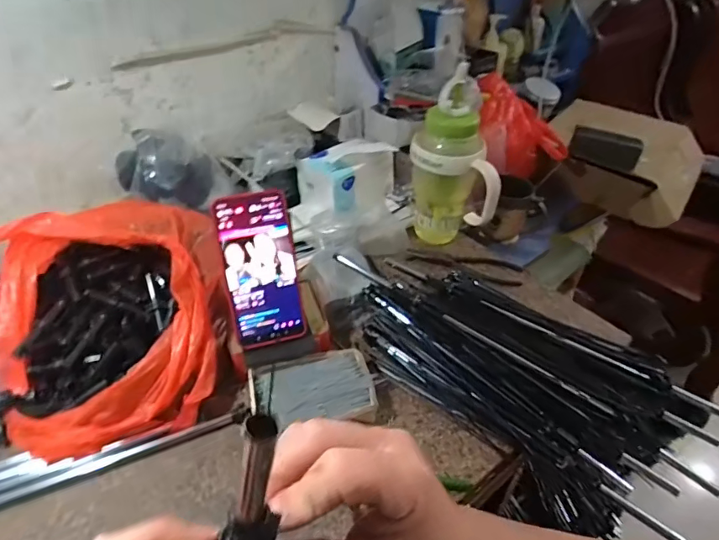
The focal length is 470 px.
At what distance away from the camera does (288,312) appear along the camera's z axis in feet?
1.716

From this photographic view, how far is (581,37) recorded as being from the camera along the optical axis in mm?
1250

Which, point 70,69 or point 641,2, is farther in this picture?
point 641,2

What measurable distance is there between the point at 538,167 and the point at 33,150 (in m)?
0.861

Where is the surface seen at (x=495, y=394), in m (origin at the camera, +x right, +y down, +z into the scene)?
(0.151, 0.137, 0.524)

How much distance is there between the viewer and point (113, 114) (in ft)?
2.276

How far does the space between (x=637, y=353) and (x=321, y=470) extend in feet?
1.699

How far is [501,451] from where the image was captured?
502 mm

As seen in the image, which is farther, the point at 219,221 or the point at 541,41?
the point at 541,41

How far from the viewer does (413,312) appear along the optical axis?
57.6 centimetres

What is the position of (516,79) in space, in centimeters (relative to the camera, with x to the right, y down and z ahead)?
(39.8, -48.3, 120.2)

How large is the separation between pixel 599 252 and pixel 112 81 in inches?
53.49

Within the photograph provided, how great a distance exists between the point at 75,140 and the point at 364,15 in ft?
1.785

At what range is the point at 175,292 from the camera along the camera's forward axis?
504 mm

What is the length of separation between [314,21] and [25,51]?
0.441 meters

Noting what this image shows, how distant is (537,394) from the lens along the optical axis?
517mm

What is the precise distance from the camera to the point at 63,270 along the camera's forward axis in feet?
1.806

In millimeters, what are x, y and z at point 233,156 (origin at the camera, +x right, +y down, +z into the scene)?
(-211, -190, 797)

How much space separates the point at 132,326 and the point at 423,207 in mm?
460

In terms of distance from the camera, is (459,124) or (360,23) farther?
(360,23)

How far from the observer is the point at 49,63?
2.038ft

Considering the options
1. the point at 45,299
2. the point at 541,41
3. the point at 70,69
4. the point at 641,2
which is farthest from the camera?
the point at 641,2

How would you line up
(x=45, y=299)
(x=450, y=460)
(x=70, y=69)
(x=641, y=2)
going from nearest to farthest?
1. (x=450, y=460)
2. (x=45, y=299)
3. (x=70, y=69)
4. (x=641, y=2)
